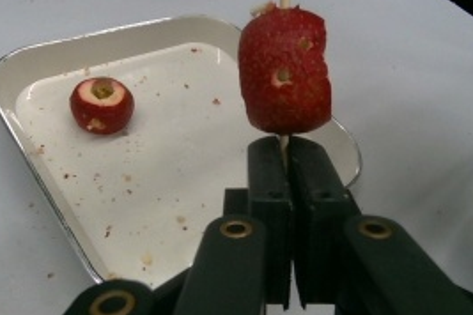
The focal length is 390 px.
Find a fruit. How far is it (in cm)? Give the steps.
Location: (100, 98)
Edges: (71, 105), (133, 105)
Size in pixels = 133 − 71 = 62 px
Real size ≈ 2.8 cm
Depth = focal length × real size ÷ size in pixels = 390 × 2.8 ÷ 62 = 17.6 cm
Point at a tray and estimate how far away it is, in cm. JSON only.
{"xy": [133, 183], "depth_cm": 17.8}
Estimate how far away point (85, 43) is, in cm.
21.0
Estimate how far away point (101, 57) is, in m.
0.220
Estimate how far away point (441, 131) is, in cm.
27.6
